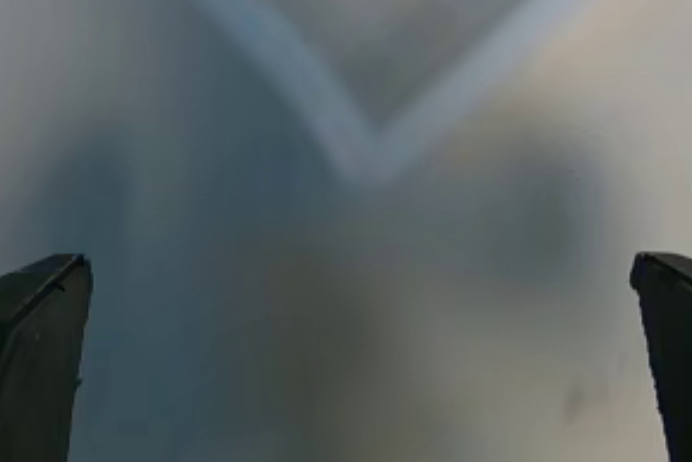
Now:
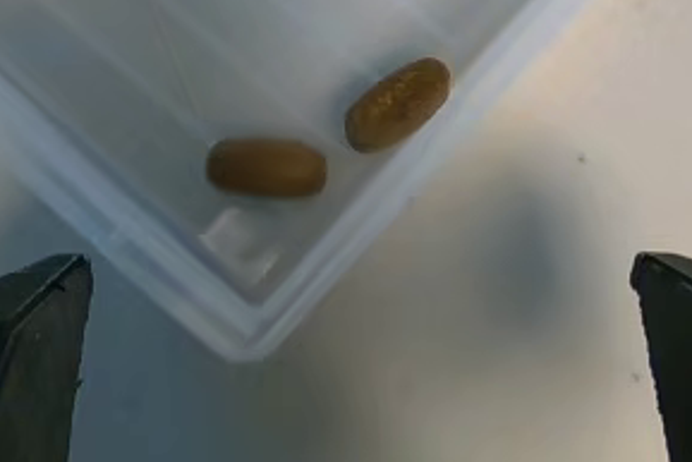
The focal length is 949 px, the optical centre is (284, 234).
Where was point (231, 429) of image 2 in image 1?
[324, 270]
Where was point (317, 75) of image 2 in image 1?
out of view
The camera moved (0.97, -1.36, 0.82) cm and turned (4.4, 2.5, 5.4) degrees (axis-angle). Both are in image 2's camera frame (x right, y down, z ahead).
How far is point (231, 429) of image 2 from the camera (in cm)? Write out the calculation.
Match in image 1: (324, 270)
Lens distortion: small
Without the rotation = (324, 270) rotated by (-4.4, -2.5, -5.4) degrees = (289, 341)
Disparity in y = 341 - 429 = -88 px
Pixels from centre = 341 - 234 = 107 px
Depth = (focal length * move down - pixels from centre * move ahead) / disparity = (949 * (-1.36) - 107 * 0.82) / (-88) = (-1290.64 - 87.74) / (-88) = -1378.38 / (-88) = 15.7 cm
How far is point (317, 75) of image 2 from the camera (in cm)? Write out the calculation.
Match in image 1: out of view, so can't triangulate
Depth by eye: about 16.6 cm
